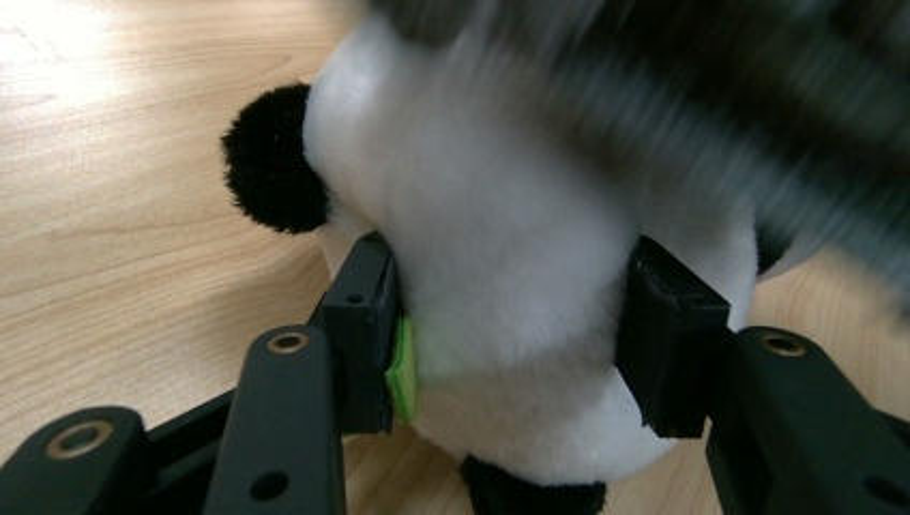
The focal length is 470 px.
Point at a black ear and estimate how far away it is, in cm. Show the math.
Location: (275, 185)
Endpoints: (260, 97), (283, 230)
Apparent size = √((283 − 260)² + (230 − 97)²) = 135 px
True size ≈ 3.4 cm
Distance = focal length × true size / apparent size = 470 × 3.4 / 135 = 11.8 cm
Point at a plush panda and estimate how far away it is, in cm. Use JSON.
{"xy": [430, 162], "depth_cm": 9.8}
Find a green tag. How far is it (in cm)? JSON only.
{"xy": [402, 370], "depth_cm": 8.5}
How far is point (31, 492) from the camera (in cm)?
4.8
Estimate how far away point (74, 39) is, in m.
0.18
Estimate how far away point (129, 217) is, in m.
0.15
